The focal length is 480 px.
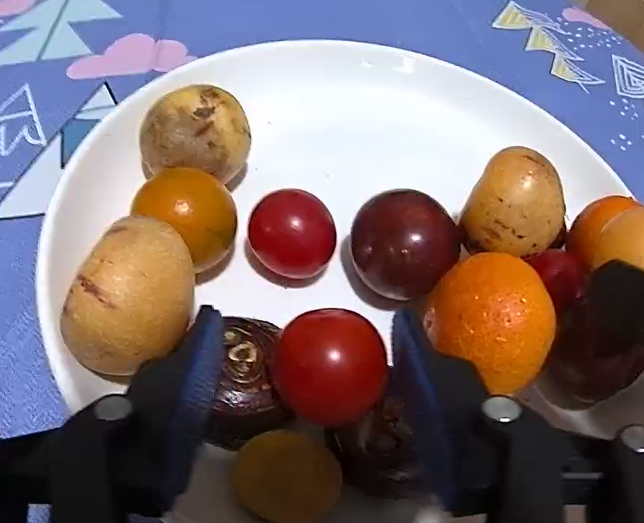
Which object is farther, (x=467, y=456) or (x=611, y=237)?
(x=611, y=237)

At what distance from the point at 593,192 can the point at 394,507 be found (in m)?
0.178

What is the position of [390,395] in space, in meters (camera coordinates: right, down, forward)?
(0.019, 0.038, 0.129)

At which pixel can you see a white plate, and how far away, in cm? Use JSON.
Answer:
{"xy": [390, 94], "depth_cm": 24.5}

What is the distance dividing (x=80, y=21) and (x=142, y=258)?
275mm

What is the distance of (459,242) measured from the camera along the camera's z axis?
0.166m

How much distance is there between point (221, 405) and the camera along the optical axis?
12.5 cm

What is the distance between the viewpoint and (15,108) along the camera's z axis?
228 mm

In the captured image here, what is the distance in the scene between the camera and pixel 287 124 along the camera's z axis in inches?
9.18

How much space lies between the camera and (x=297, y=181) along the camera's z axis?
213 millimetres

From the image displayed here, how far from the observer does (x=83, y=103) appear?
0.237 meters

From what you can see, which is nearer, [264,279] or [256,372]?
[256,372]

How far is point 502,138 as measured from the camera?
0.786 ft

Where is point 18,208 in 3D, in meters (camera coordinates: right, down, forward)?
(-0.141, -0.021, 0.189)

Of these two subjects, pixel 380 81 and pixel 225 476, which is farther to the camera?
pixel 380 81

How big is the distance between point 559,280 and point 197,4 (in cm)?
31.0

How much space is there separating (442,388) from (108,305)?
0.262ft

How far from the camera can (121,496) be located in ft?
0.196

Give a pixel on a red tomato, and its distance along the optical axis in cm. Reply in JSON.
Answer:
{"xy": [331, 366], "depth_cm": 11.0}
